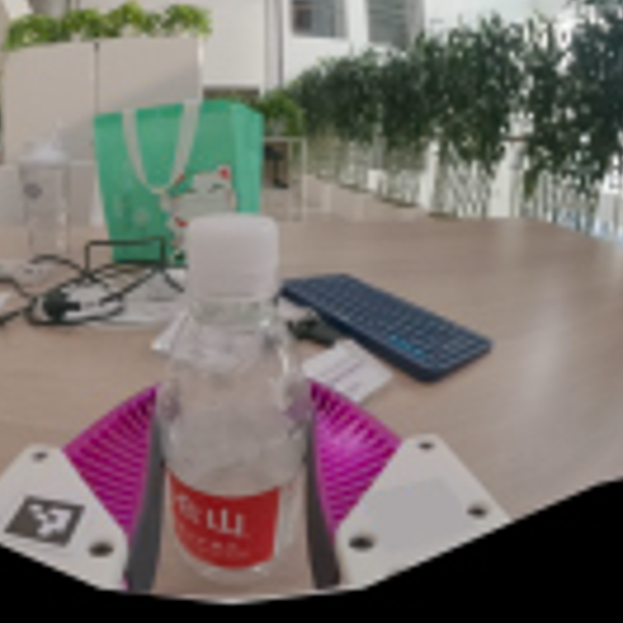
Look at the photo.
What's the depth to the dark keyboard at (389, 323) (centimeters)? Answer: 45.2
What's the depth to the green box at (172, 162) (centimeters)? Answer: 54.7
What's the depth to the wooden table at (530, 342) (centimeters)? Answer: 43.8
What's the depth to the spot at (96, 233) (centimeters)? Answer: 80.5
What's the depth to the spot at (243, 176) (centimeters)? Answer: 60.1
